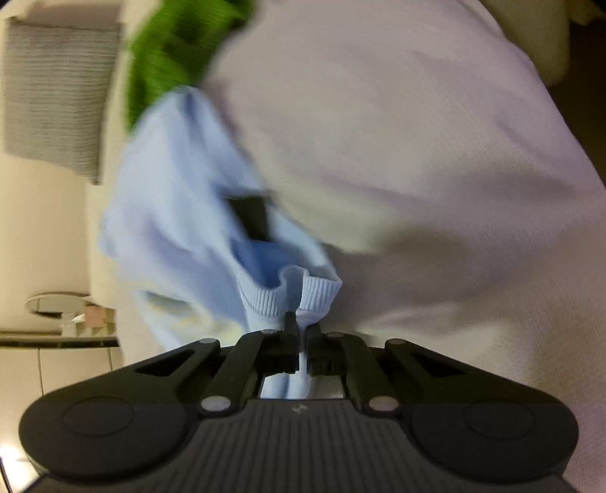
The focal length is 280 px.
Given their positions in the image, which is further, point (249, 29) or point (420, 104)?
point (249, 29)

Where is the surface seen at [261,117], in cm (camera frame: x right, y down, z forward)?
(-2.5, -8.8, 16.3)

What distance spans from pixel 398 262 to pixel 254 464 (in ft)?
0.371

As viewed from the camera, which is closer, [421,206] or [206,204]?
[421,206]

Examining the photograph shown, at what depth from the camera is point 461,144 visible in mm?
107

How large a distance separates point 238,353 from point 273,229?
0.311 ft

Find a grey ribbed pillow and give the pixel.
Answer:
[53,94]

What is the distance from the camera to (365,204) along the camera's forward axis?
134 millimetres

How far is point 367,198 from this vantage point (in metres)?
0.133

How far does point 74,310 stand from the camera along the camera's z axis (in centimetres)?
128.5

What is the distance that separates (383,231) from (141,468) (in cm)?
13.0

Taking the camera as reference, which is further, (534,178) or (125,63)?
(125,63)

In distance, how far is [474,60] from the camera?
104 mm

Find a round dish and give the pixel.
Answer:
[57,303]

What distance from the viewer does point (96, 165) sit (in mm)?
539

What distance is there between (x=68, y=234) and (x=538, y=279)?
1.289 m

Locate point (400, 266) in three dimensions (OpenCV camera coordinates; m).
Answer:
(0.048, 0.005, 0.131)

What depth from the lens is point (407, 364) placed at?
71 mm

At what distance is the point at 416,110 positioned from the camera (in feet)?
0.383
